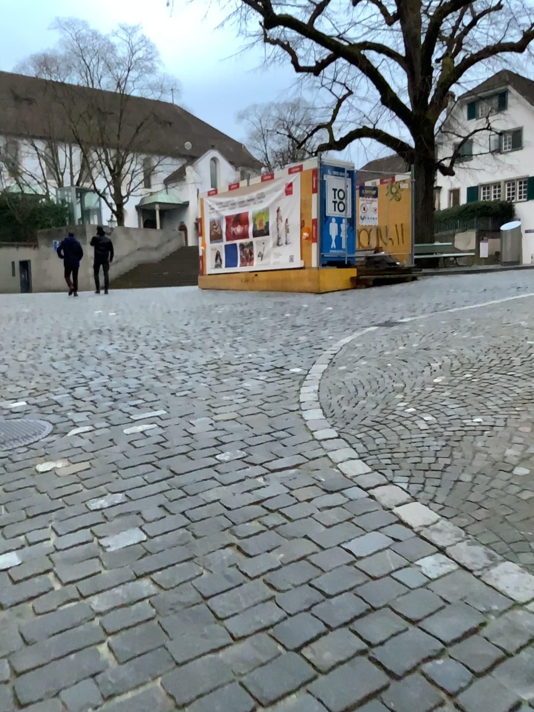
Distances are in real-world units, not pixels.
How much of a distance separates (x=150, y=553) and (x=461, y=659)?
126cm

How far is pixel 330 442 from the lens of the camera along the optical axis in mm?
3734

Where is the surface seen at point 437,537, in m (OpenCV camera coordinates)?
(0.73, 0.81, 2.55)

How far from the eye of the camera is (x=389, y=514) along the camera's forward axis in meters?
2.77

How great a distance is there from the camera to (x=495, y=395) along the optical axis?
423 cm

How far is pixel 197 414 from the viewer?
14.3 feet

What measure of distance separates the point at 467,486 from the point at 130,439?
208 cm

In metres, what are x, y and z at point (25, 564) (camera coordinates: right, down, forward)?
(-0.97, 0.87, 2.39)

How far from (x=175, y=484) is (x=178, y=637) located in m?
1.25

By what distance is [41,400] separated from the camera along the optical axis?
4730 mm

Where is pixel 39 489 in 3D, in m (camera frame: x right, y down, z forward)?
(-1.20, 0.74, 3.12)

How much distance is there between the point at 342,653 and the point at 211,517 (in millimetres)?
1047

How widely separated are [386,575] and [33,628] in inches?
50.6

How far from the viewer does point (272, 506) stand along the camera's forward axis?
2.88 m

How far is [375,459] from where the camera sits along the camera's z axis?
341 cm

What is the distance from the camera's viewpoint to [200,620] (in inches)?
79.6

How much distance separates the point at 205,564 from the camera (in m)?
2.37

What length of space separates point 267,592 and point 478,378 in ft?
10.2
